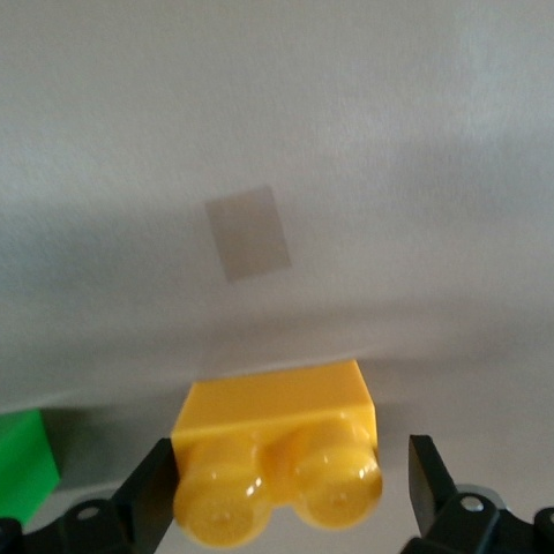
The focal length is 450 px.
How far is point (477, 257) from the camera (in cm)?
17.0
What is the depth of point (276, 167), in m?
0.154
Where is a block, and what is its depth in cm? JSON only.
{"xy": [264, 441], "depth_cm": 13.8}
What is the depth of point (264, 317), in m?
0.165
